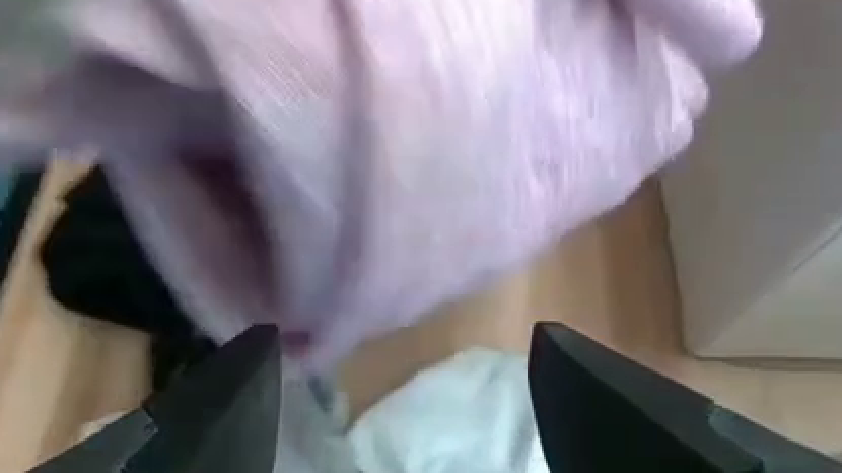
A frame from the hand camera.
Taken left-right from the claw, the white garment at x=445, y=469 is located 40 millimeters to the right.
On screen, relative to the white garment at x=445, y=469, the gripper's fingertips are higher.
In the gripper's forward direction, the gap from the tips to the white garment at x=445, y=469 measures 159 millimeters.
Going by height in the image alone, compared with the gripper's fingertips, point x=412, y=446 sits lower.
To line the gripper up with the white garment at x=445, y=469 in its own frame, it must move 157 millimeters down.
